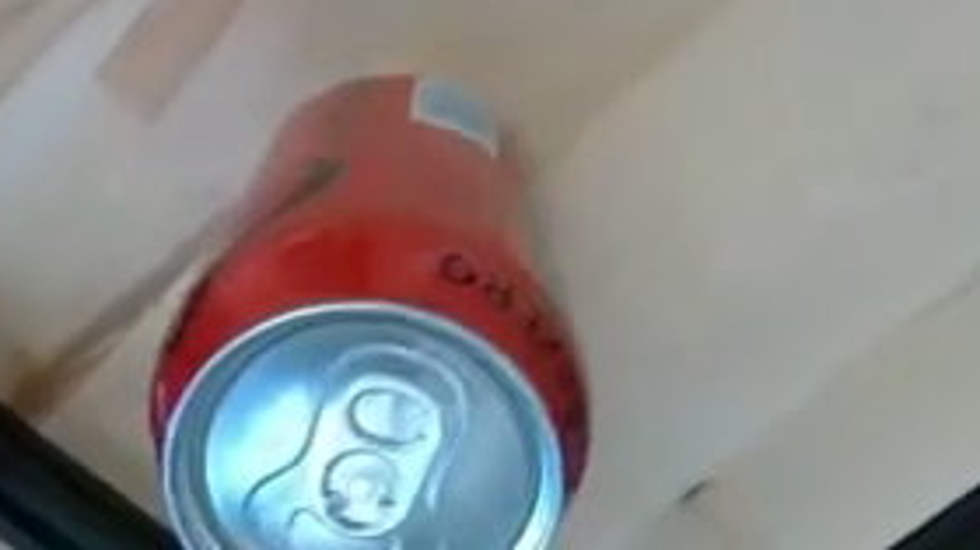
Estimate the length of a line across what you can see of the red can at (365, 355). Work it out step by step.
Real size ~ 5.8 cm
Endpoints: (206, 268), (577, 472)
Size in the image = sqrt((577 - 206)**2 + (472 - 268)**2) = 423 px
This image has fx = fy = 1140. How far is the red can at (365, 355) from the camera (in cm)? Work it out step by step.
Depth = focal length * real size / size in the image = 1140 * 5.8 / 423 = 15.6 cm
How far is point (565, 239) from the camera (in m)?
0.262
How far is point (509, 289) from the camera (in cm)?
15.1
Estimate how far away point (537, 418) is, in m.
0.147
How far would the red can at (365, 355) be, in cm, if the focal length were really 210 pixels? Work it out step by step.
Depth = focal length * real size / size in the image = 210 * 5.8 / 423 = 2.9 cm
